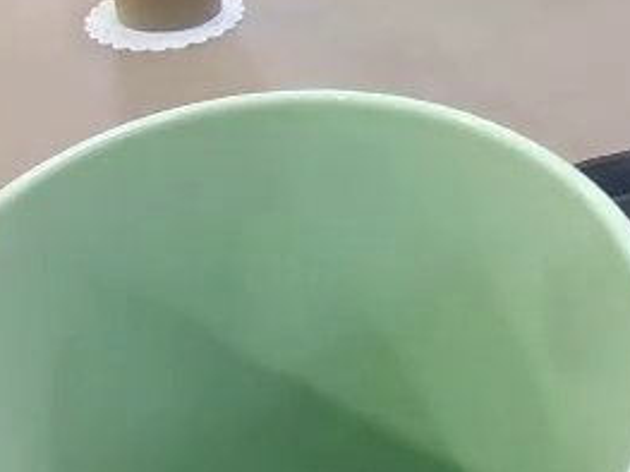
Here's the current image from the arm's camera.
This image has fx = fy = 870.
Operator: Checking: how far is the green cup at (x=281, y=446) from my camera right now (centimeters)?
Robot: I'd say 14.7 cm.
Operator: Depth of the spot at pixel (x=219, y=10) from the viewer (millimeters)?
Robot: It's roughly 507 mm from the lens.
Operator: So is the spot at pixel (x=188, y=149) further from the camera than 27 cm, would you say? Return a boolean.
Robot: false
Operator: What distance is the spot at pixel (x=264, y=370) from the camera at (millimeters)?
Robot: 140 mm from the camera.
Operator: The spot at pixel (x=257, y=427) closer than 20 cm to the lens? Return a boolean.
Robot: true
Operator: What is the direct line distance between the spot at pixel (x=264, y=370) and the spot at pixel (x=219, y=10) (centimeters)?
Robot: ~40.2 cm
